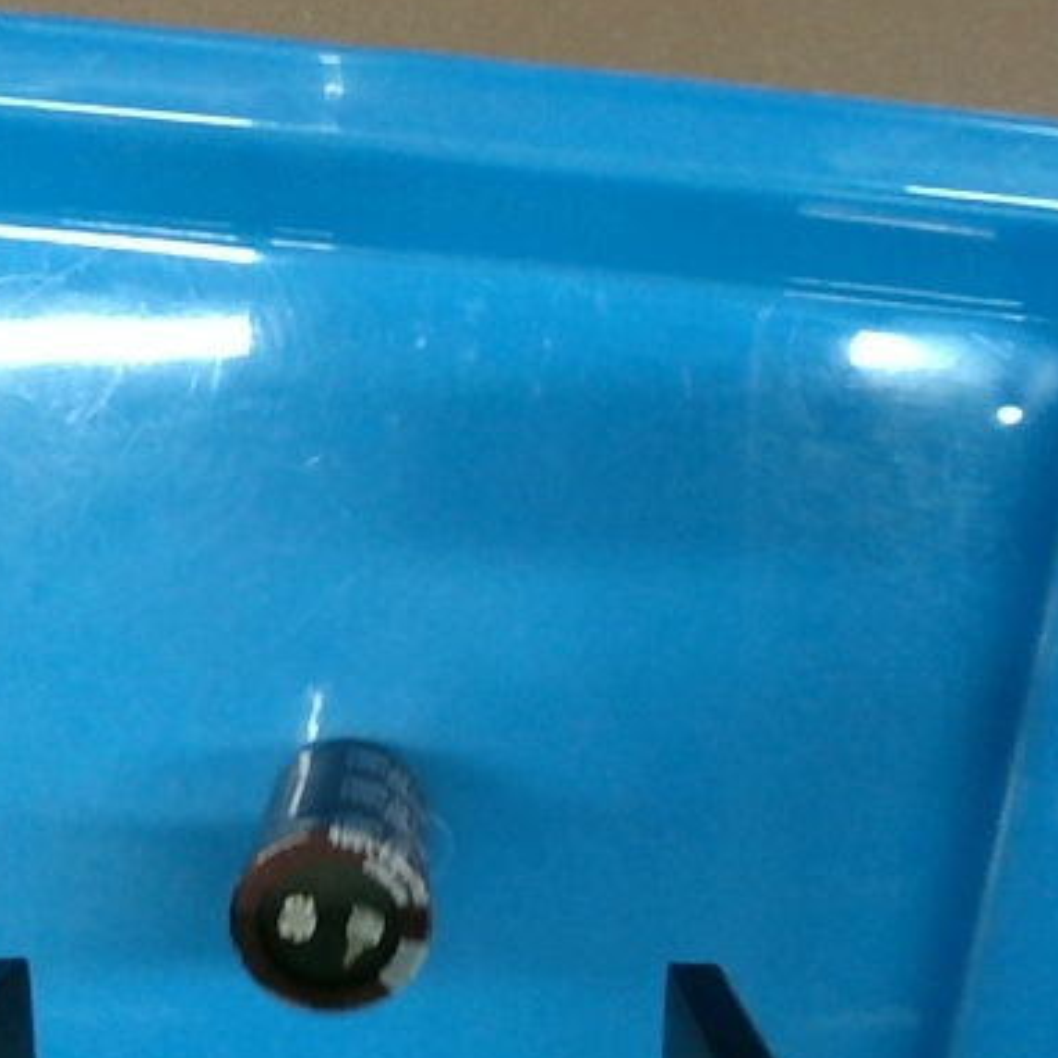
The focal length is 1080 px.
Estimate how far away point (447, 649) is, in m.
0.200
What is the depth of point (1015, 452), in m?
0.193
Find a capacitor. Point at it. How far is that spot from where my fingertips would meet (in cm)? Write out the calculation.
Where the fingertips would meet: at (348, 1027), depth ≈ 16.4 cm
Capacitor: at (333, 879), depth ≈ 16.0 cm
Ahead = object depth - fingertip depth = 16.0 - 16.4 = -0.4 cm
Right of the fingertips ≈ -0.2 cm
Down from the fingertips ≈ -2.4 cm
Distance = √(ahead² + right² + down²) = √((-0.4)² + (-0.2)² + (-2.4)²) = 2.4 cm
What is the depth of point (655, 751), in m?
0.205
